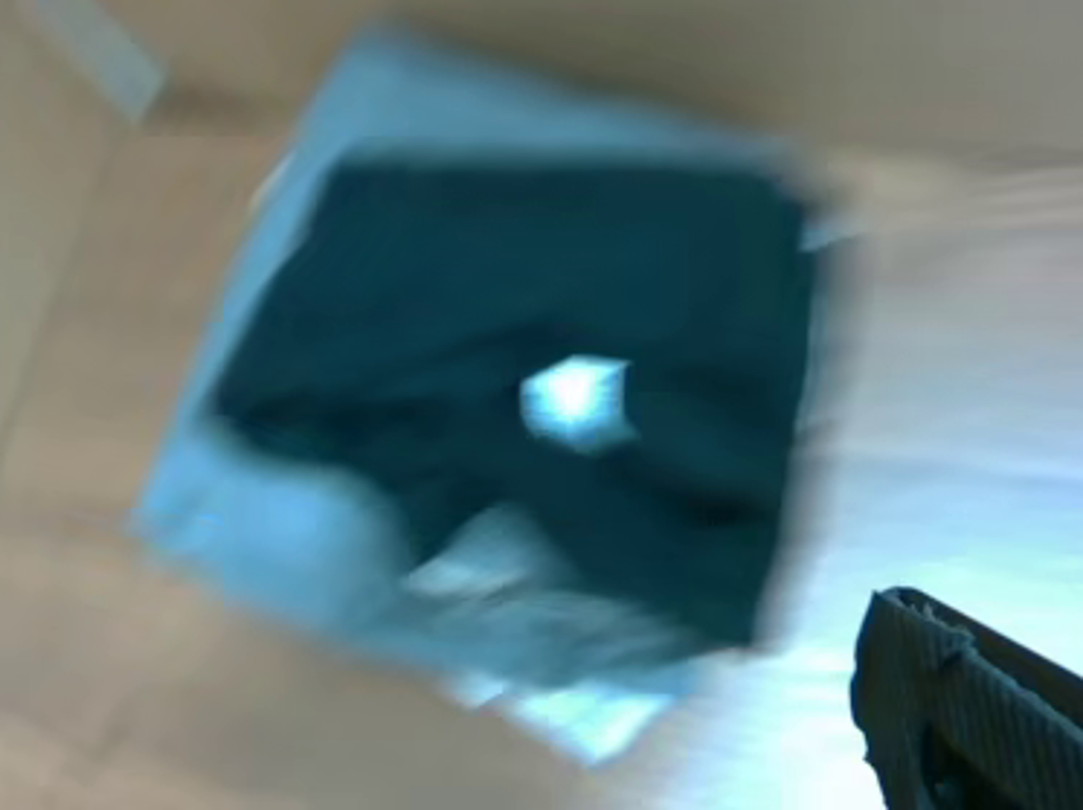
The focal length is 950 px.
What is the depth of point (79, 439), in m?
0.558
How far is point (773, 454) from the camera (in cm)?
35.6
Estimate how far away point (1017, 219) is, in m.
0.471
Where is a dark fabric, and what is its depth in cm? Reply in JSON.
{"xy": [471, 274], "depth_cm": 39.9}
